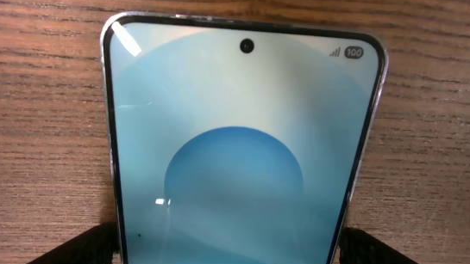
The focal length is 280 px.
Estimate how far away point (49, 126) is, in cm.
8.2
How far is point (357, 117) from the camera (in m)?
0.081
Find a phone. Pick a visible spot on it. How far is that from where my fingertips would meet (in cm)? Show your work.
Where the fingertips would meet: at (228, 242), depth ~ 9.5 cm
Phone: at (243, 96), depth ~ 7.6 cm
Ahead = object depth - fingertip depth = 7.6 - 9.5 = -1.9 cm
Right of the fingertips ~ 0.4 cm
Down from the fingertips ~ -4.6 cm
Straight-line distance = sqrt(ahead**2 + right**2 + down**2) = sqrt((-1.9)**2 + 0.4**2 + (-4.6)**2) = 5.0 cm
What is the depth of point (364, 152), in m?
0.089
